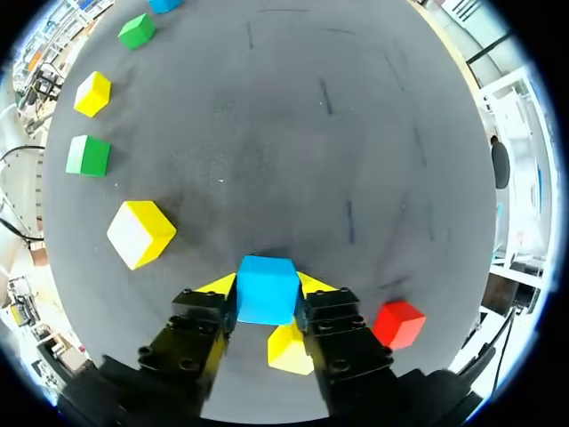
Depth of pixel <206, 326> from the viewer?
5.8 cm.
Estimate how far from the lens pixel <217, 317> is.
6.0 cm.
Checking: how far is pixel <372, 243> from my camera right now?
11.5 cm.
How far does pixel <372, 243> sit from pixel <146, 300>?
18.0 cm.
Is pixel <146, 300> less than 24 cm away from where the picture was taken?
Yes.
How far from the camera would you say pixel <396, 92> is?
11.2 cm.
